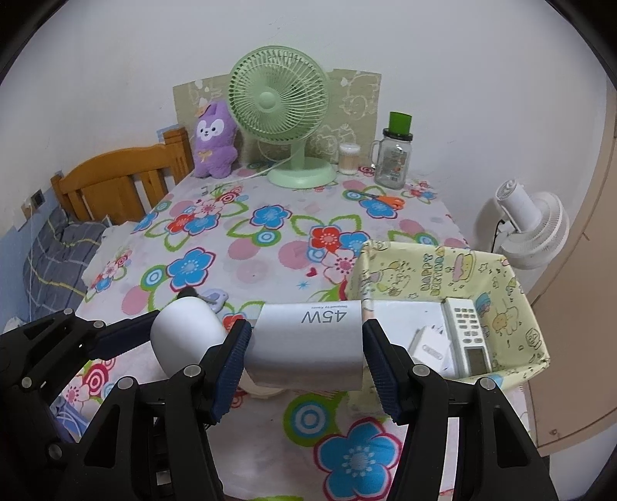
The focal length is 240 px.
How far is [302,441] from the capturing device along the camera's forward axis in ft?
0.593

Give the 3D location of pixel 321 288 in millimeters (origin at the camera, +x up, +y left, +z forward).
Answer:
(-33, -19, 318)

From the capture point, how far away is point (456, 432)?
0.169 metres

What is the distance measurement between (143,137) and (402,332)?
0.912 metres

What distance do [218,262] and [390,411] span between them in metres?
0.335

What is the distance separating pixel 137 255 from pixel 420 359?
480 millimetres

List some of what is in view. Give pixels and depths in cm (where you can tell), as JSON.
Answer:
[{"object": "yellow patterned box", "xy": [513, 293]}, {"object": "cotton-swab tub", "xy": [349, 158], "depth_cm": 55.6}, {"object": "green fan", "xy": [285, 112], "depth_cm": 37.0}, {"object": "white fan", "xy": [532, 227]}, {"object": "jar", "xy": [393, 154], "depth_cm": 47.4}, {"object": "white remote", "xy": [467, 335], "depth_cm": 22.3}]

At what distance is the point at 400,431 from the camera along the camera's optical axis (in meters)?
0.181

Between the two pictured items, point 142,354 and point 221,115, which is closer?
point 142,354

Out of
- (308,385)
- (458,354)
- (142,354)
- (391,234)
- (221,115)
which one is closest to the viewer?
(308,385)

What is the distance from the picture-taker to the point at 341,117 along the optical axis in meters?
0.550

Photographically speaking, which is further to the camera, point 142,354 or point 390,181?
point 390,181

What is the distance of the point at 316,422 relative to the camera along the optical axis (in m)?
0.195

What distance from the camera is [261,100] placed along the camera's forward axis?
0.355 meters

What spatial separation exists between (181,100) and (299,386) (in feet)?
2.567

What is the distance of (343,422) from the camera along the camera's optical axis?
0.639 feet

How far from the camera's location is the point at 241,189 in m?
0.530

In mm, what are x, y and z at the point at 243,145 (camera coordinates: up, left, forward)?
(353, 188, 624)
